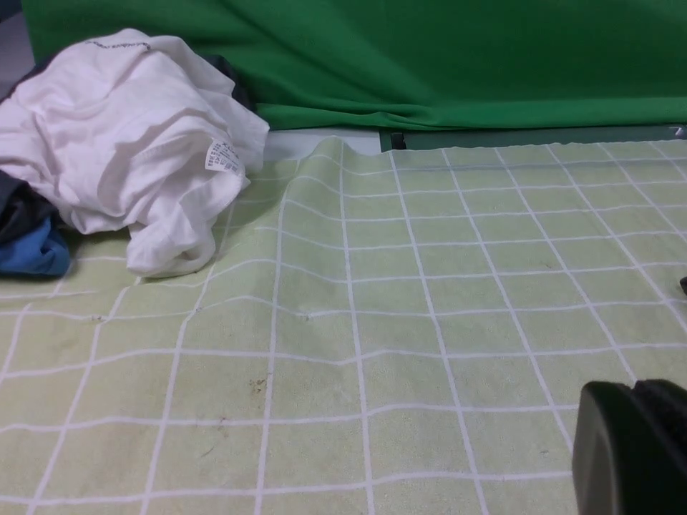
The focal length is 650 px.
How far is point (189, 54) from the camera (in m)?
0.51
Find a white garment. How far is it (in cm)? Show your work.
Pixel: (106, 127)
Edges: (42, 72), (226, 206)
Apparent span = √((226 - 42)² + (206 - 72)²) = 228 px
Physical span ≈ 16.1 cm
Depth = focal length · physical span / apparent span = 650 · 16.1 / 228 = 45.9 cm
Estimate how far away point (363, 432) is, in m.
0.31
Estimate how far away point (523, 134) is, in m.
0.62
